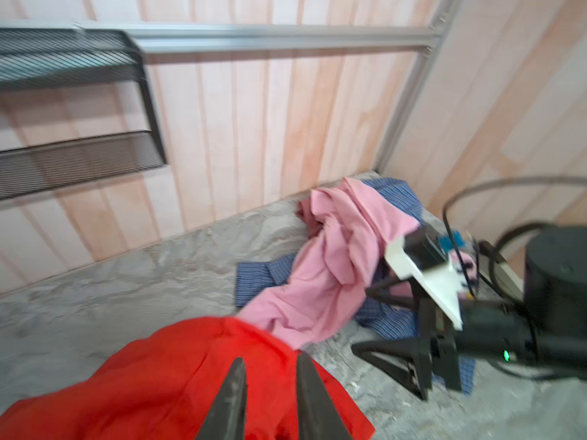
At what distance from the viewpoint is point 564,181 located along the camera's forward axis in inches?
23.38

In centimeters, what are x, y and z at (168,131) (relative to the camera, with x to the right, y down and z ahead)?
(-23.7, -15.6, 44.7)

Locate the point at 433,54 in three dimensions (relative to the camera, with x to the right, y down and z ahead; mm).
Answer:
(361, -405, 689)

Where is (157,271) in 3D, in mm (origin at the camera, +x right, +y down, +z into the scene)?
(-286, 102, 493)

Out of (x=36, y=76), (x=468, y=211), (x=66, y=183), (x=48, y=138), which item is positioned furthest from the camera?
(x=468, y=211)

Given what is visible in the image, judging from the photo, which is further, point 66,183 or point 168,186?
point 168,186

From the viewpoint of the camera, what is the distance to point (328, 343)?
1.476ft

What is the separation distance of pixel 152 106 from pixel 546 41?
0.751 metres

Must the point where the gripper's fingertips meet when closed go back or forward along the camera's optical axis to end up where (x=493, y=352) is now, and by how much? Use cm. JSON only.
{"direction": "forward", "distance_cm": 14.6}

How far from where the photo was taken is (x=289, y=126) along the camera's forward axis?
60.1cm

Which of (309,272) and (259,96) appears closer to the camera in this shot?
(309,272)

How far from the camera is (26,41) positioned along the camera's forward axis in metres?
0.258

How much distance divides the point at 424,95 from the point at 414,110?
4.2 centimetres

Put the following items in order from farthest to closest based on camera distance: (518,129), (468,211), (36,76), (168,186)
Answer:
(468,211)
(518,129)
(168,186)
(36,76)

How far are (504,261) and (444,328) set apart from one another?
0.507 m

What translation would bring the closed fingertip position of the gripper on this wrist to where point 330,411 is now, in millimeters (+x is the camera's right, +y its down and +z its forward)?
(19, -5, -27)

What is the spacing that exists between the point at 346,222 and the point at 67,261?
1.884 ft

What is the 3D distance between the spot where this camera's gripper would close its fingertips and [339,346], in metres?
0.401

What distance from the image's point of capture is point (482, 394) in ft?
1.432

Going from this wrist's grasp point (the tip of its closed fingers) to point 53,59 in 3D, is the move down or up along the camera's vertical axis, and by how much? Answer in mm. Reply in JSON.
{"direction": "up", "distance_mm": 218}

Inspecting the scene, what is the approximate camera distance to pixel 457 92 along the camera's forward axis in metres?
0.680

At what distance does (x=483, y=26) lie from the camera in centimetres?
60.8

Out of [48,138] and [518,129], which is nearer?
[48,138]

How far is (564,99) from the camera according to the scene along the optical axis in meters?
0.558

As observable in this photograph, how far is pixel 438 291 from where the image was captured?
24.2cm

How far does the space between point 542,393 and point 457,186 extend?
0.471m

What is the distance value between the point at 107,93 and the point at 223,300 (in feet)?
1.250
